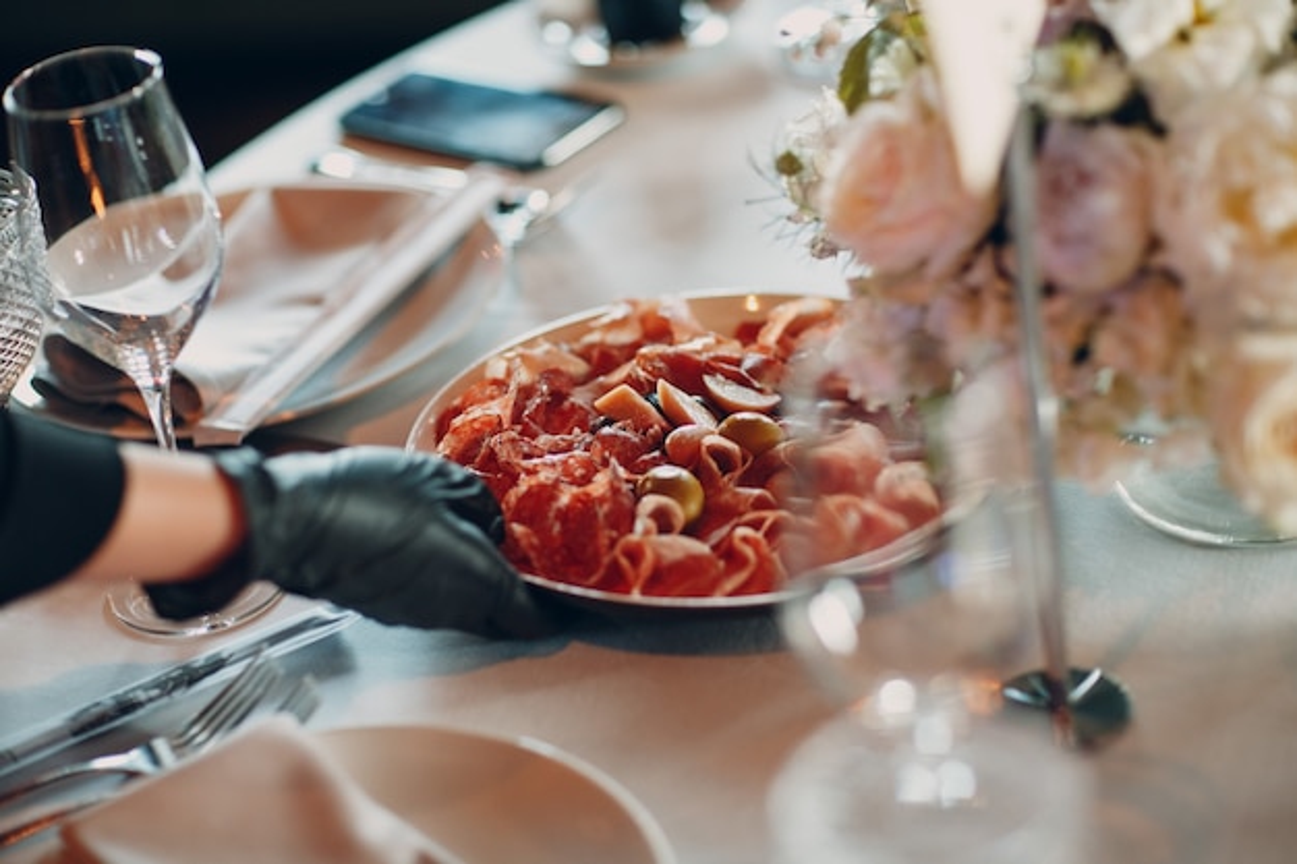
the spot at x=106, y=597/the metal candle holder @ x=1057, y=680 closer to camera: metal candle holder @ x=1057, y=680
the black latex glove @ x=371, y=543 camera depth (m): 1.17
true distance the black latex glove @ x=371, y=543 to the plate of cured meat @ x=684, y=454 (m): 0.18
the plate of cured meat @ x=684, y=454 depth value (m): 1.26
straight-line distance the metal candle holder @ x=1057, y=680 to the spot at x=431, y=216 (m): 0.60
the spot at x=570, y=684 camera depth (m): 1.20
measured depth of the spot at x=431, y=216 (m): 1.57
